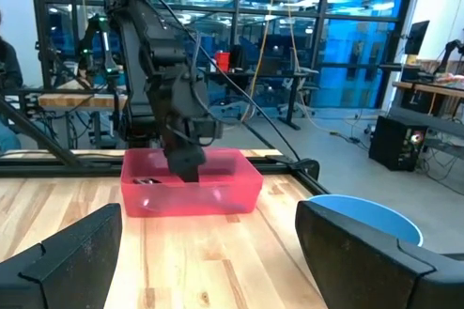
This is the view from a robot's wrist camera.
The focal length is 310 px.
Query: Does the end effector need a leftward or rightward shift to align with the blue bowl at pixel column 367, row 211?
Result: right
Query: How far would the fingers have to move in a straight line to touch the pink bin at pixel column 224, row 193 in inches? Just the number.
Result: 17
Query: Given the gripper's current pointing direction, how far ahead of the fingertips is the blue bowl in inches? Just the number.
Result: 12
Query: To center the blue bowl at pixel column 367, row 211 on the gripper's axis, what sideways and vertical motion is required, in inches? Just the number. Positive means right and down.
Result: [10, 7]
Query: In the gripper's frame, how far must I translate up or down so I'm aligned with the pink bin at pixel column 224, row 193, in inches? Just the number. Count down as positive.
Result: 7
